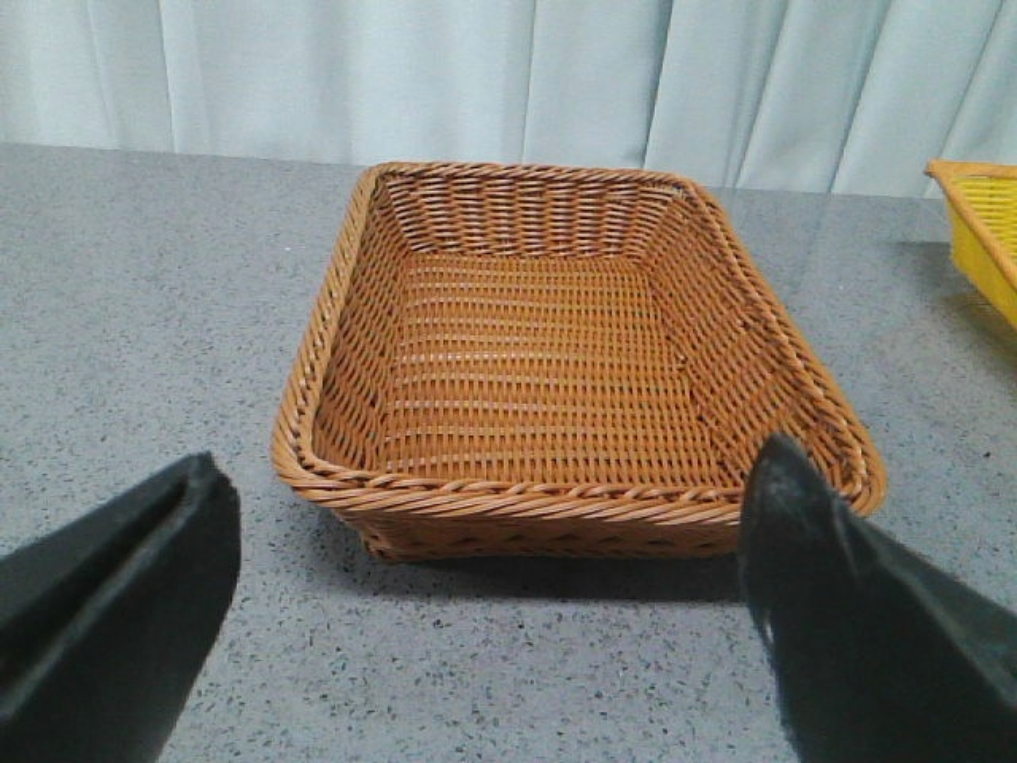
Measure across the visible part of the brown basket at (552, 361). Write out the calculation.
Real size ≈ 24.3 cm
Opposite edges: (296, 361), (817, 361)
Size in the image = 817 - 296 = 521 px
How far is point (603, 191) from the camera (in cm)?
55.9
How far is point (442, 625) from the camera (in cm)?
31.1
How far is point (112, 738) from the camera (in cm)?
7.5
